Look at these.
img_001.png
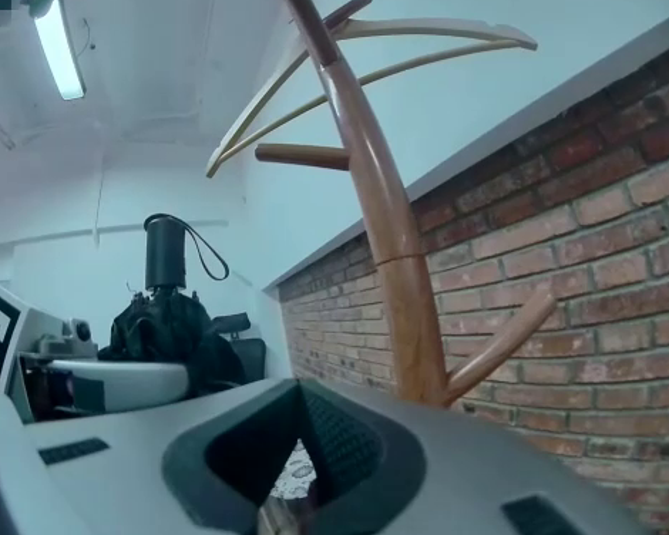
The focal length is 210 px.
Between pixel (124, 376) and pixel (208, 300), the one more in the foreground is pixel (124, 376).
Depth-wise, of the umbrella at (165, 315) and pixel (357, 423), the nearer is pixel (357, 423).
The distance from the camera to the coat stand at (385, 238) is 0.4 feet.
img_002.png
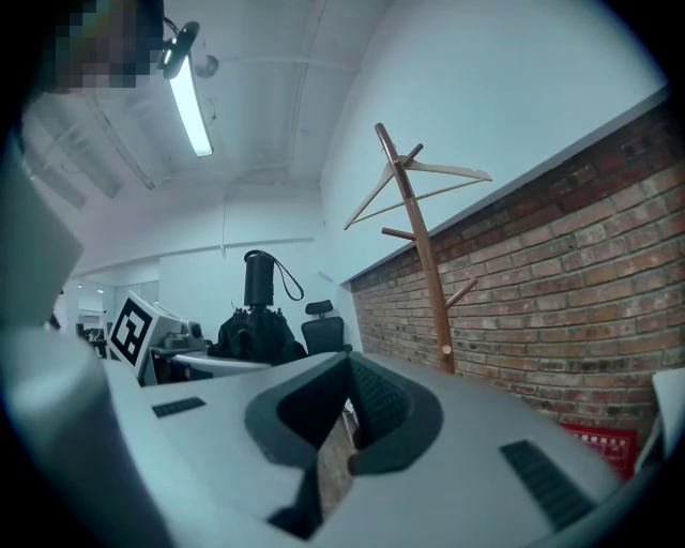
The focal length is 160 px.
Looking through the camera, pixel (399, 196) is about 2.7 feet away.
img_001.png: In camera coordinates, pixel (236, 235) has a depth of 6.2 feet.
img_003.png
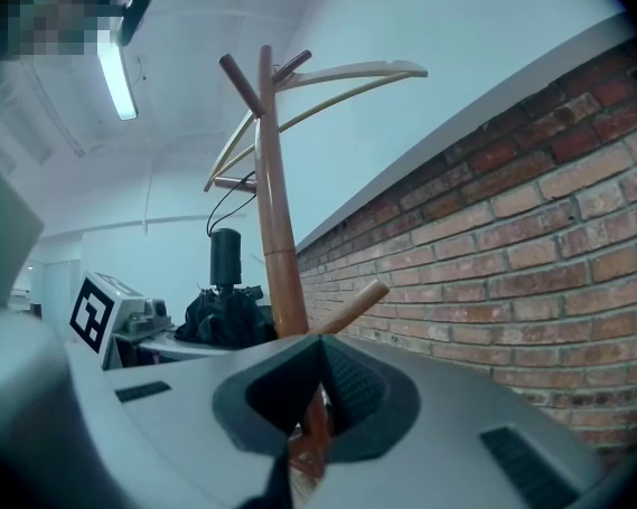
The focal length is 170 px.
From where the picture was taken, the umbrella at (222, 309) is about 0.5 feet away.
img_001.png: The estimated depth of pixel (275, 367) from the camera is 5.6 feet.
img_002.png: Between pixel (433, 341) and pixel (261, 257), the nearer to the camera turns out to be pixel (261, 257).
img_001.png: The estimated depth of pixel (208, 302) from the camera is 5.3 feet.
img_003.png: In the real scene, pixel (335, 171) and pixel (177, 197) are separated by 6.9 feet, point to point.
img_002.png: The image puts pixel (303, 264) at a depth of 7.0 feet.
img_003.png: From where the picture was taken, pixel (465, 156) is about 1.0 feet away.
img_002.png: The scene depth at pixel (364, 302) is 5.8 feet.
